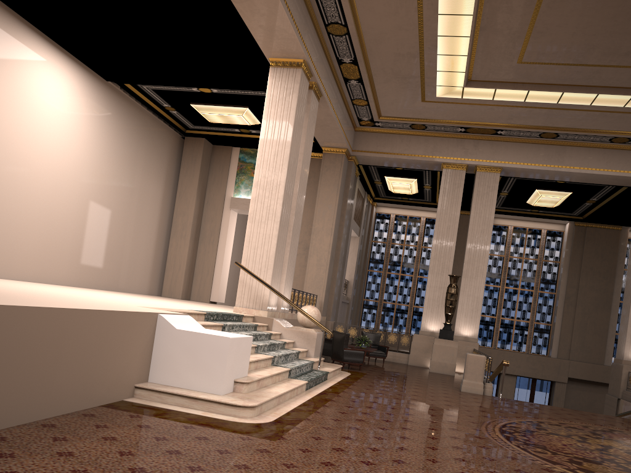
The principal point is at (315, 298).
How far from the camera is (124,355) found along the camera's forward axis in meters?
5.77

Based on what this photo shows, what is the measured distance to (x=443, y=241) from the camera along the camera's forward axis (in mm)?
16807

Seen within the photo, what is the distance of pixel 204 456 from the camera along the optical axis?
427 centimetres

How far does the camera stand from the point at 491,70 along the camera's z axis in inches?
504

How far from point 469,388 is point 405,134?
9060mm

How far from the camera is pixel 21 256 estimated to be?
11998 mm

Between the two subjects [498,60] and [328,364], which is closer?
[328,364]

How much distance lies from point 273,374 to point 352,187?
11740mm

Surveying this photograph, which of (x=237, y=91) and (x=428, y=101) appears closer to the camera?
(x=237, y=91)

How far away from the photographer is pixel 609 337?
21.9m

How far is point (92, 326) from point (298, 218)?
7.92 m

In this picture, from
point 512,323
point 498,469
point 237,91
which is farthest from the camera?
point 512,323

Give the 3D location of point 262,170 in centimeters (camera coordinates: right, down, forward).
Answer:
(-110, -268, 1134)

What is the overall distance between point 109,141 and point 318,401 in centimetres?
1049

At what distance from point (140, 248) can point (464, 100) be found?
1030 cm

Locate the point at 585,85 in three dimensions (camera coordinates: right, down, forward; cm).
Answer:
(639, -506, 1287)

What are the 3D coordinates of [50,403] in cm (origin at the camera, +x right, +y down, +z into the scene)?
(-231, 91, 473)

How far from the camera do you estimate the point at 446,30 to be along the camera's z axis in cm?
1112

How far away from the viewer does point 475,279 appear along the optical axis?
16553mm

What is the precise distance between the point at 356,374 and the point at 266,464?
7.66 m

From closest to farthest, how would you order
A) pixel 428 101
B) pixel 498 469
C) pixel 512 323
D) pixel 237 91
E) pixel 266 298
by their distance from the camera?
pixel 498 469 < pixel 266 298 < pixel 237 91 < pixel 428 101 < pixel 512 323

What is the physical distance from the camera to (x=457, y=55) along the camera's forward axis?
12062 millimetres

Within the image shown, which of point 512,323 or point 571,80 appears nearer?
point 571,80
